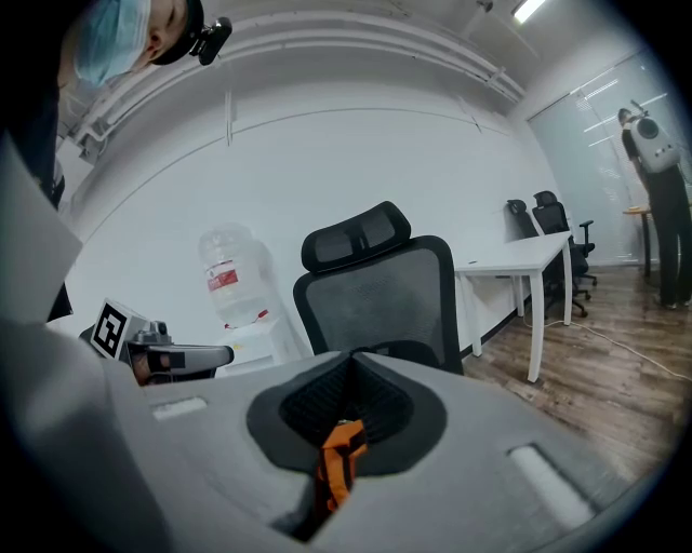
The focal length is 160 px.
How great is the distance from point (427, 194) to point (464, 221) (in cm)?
38.7

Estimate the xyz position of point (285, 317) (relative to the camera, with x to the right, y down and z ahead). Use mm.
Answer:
(-355, 260, 881)

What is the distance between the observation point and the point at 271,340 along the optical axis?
1.946ft

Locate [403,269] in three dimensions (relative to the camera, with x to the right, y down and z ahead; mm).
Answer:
(164, -6, 468)

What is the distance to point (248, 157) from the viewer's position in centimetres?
86.1

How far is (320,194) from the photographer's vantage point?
936mm

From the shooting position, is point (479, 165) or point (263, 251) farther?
point (479, 165)

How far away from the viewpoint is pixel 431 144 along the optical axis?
1.102 meters

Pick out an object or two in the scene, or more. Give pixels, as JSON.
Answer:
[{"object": "bag", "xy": [341, 454]}]

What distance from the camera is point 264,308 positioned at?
0.731 meters

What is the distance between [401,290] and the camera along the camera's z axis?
0.461 m

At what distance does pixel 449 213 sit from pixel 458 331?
90.8cm

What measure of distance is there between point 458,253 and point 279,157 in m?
1.436

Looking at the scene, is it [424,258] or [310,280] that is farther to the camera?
[310,280]

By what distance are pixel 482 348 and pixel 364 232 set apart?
1.458 meters

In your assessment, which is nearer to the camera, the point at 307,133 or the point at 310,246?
the point at 310,246

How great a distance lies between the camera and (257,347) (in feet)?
1.897

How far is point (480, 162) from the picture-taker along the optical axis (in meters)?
1.199
